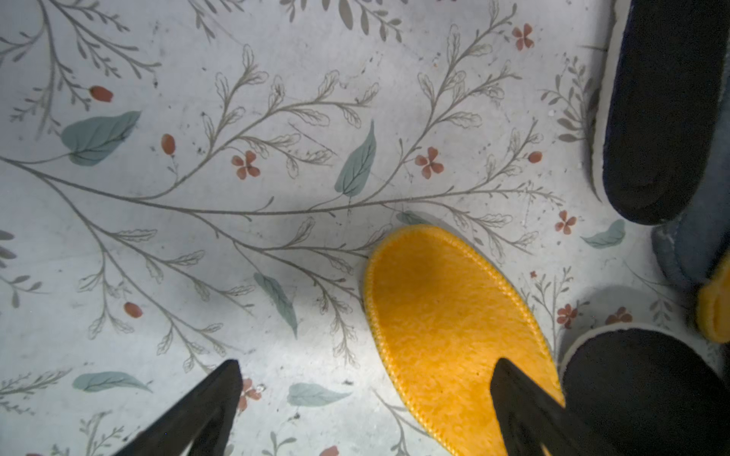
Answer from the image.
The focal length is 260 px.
Question: How far laterally do the gripper fingers have to travel to be aligned with the orange-yellow insole at (449, 317)?
A: 4.3 cm left
B: 4.3 cm right
Answer: B

Question: How far is it, along the gripper's heading, from the fingertips to the orange-yellow insole at (449, 317)?
A: 1.0 cm
B: 3.5 cm
C: 1.9 cm
D: 0.5 cm
Answer: B

